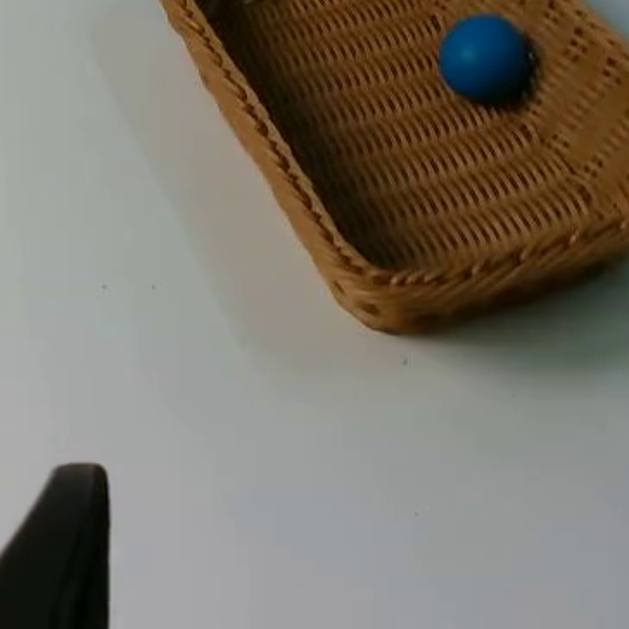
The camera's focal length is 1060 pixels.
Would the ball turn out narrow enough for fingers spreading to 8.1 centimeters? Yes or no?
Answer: yes
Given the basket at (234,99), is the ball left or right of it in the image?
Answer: right
